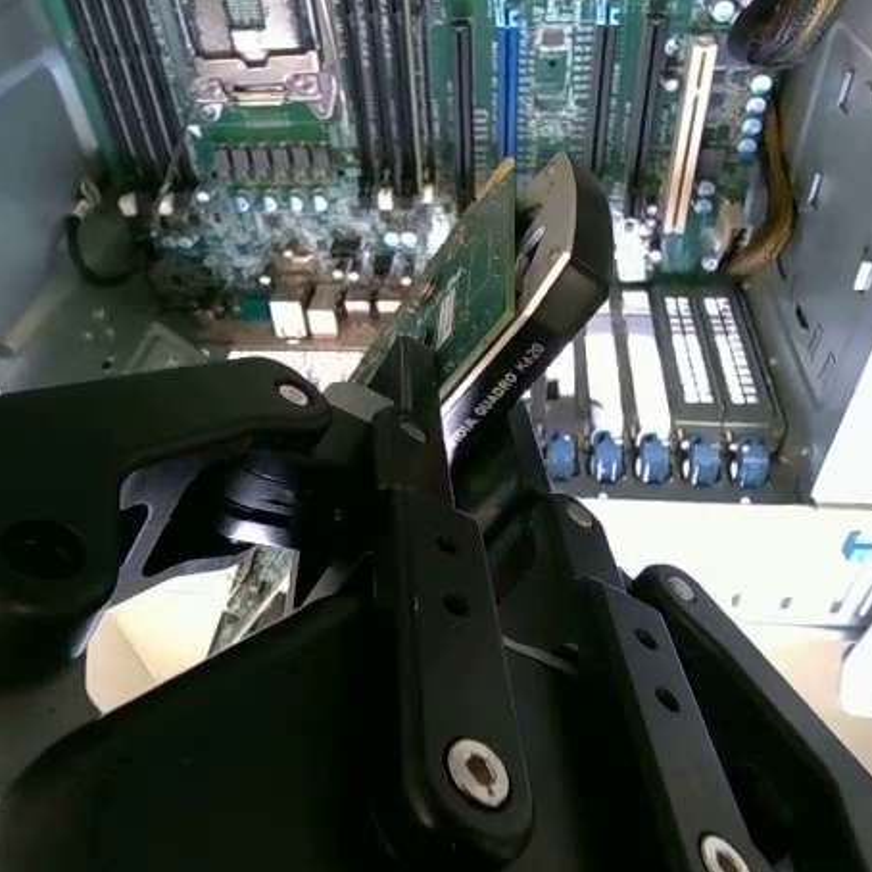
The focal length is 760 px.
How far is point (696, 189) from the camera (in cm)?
36.3
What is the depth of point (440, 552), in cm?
8.8
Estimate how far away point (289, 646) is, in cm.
7.5
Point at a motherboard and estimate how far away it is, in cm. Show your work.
Position in the image: (302, 121)
Opposite edges: (98, 158), (755, 158)
Apparent span = 755 - 98 = 657 px
Physical span ≈ 32.2 cm
Distance from the camera = focal length × physical span / apparent span = 760 × 32.2 / 657 = 37.2 cm
